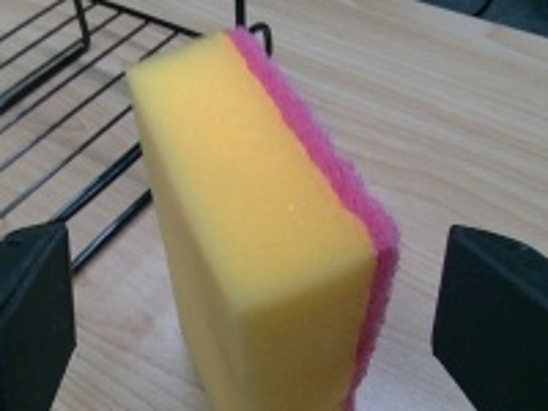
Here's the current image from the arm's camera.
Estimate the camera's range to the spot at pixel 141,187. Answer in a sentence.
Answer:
I'd estimate 0.255 m.
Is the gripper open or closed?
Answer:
The gripper is open.
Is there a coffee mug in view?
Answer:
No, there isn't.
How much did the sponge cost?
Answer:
The photo doesn't show what the sponge cost, so I can't tell.
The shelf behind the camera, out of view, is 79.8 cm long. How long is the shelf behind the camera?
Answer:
79.8 cm
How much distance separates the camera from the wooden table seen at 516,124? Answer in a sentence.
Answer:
I'd estimate 0.277 m.
